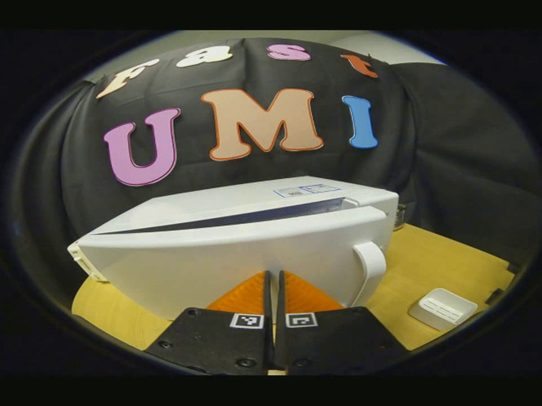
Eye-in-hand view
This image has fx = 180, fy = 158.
Between point 369,208 and the microwave door located at 230,259, the one more in the foreground is the microwave door located at 230,259.
Looking at point 294,137 and point 291,311, what sits nearer the lens is point 291,311.
From the lens, point 374,142 is about 606 mm away.
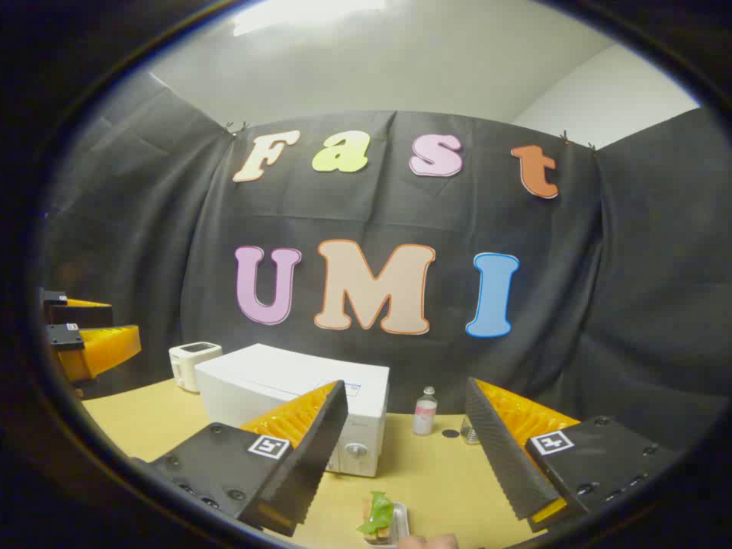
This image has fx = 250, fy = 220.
Between point 386,325 and point 261,140, the one more in the foreground is point 386,325.
Looking at point 501,345 and point 229,253, what sits nearer the lens is point 501,345.
From the lens, point 422,245 is about 739 mm away.
